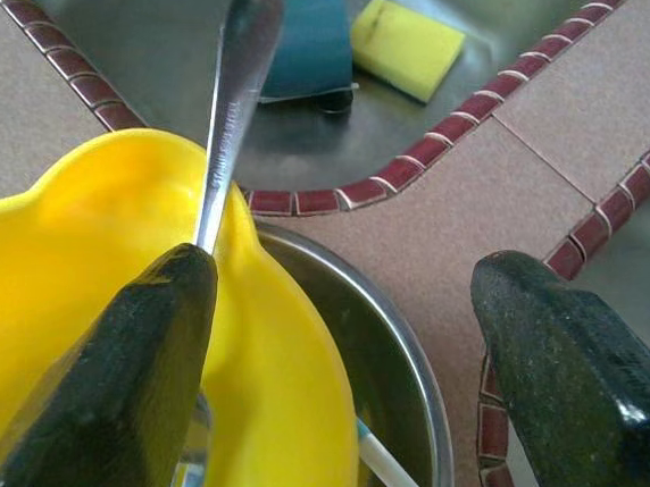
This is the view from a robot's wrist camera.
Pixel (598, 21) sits 0.25 m from the camera.
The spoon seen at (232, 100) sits 0.13 m from the camera.
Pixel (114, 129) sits 0.20 m from the camera.
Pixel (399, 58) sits 0.41 m from the camera.
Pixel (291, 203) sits 0.20 m from the camera.
